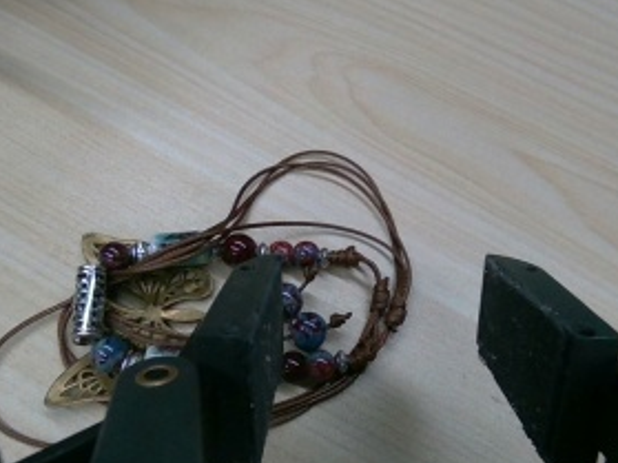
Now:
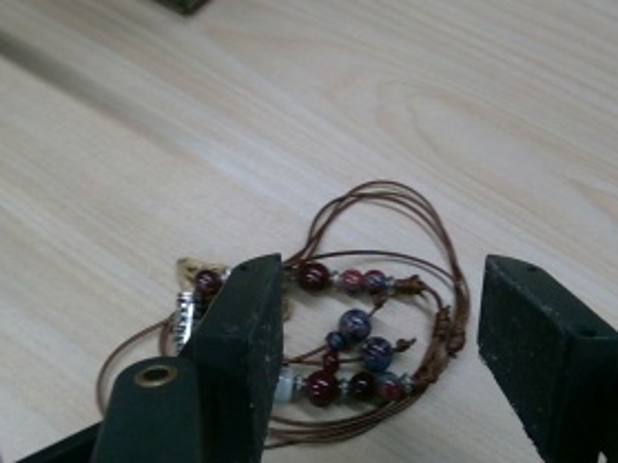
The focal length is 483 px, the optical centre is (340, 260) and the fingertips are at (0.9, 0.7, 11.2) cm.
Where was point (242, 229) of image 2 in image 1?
[160, 202]
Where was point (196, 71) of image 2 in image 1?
[114, 40]
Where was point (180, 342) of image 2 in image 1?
[79, 323]
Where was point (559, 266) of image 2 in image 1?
[505, 237]
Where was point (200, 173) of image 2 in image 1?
[114, 145]
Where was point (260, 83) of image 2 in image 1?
[185, 52]
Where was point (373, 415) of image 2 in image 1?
[305, 398]
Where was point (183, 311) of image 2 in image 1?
[84, 288]
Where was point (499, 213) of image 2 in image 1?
[441, 184]
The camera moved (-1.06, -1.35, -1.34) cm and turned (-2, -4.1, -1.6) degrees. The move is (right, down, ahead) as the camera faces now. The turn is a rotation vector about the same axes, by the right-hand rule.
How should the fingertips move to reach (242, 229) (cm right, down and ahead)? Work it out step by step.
Match in image 1: (160, 202)
Lens distortion: small
Corrected for the turn = (160, 202) rotated by (2, 4.1, 1.6) degrees = (199, 182)
Shift in y = 182 − 229 = -47 px
Pixels from centre = 182 − 260 = -78 px
Depth = (focal length × move down − pixels from centre × move ahead) ÷ shift = (483 × (-1.35) − (-78) × (-1.34)) ÷ (-47) = (-652.05 − 104.52) ÷ (-47) = -756.57 ÷ (-47) = 16.1 cm
Right of the camera = (x − centre x) × depth ÷ focal length = (242 − 340) × 16.1 ÷ 483 = -3.3 cm
Down from the camera = (y − centre y) × depth ÷ focal length = (229 − 260) × 16.1 ÷ 483 = -1.0 cm
Offset = (right, down, depth) − fingertips = (-3.3, -1.0, 16.1) − (0.9, 0.7, 11.2) = (-4.2, -1.7, 4.9) cm
Is that point where the fingertips would close? no
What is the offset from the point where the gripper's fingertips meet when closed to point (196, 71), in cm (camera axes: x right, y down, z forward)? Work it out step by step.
Match in image 1: (114, 40)
Lens distortion: small
Corrected for the turn = (114, 40) rotated by (2, 4.1, 1.6) degrees = (158, 21)
Shift in y = 21 − 71 = -50 px
Pixels from centre = 21 − 260 = -239 px
Depth = (focal length × move down − pixels from centre × move ahead) ÷ shift = (483 × (-1.35) − (-239) × (-1.34)) ÷ (-50) = (-652.05 − 320.26) ÷ (-50) = -972.31 ÷ (-50) = 19.4 cm
Right of the camera = (x − centre x) × depth ÷ focal length = (196 − 340) × 19.4 ÷ 483 = -5.8 cm
Down from the camera = (y − centre y) × depth ÷ focal length = (71 − 260) × 19.4 ÷ 483 = -7.6 cm
Offset = (right, down, depth) − fingertips = (-5.8, -7.6, 19.4) − (0.9, 0.7, 11.2) = (-6.7, -8.3, 8.2) cm
Is that point where the fingertips would close? no
